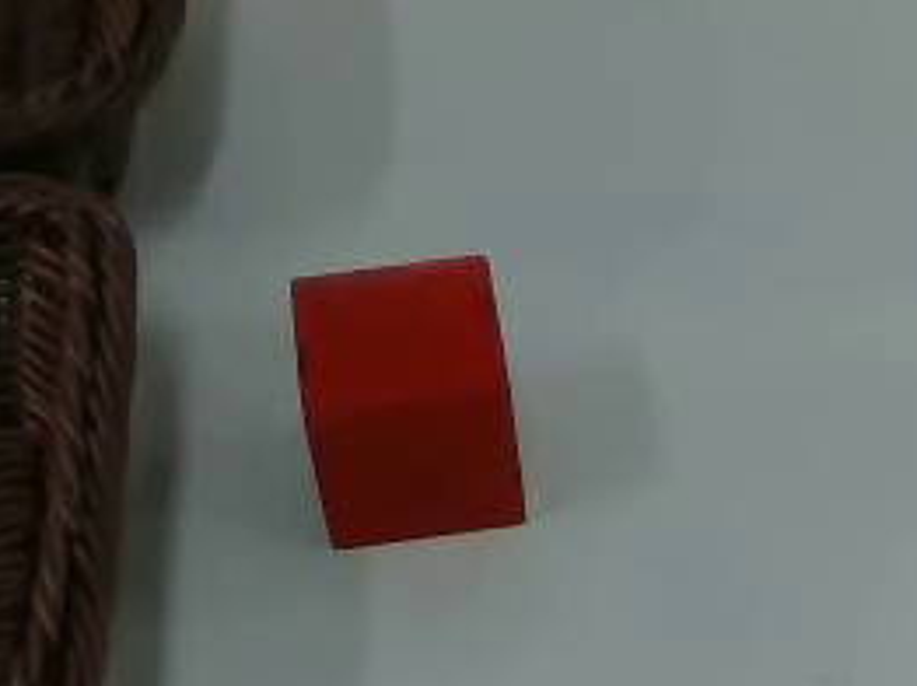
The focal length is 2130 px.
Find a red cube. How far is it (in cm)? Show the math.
Location: (407, 397)
Endpoints: (389, 268), (427, 535)
Apparent size = √((427 − 389)² + (535 − 268)²) = 270 px
True size ≈ 6.5 cm
Distance = focal length × true size ÷ apparent size = 2130 × 6.5 ÷ 270 = 51.3 cm
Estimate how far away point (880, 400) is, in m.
0.550
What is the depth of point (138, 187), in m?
0.630
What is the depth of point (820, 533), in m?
0.523
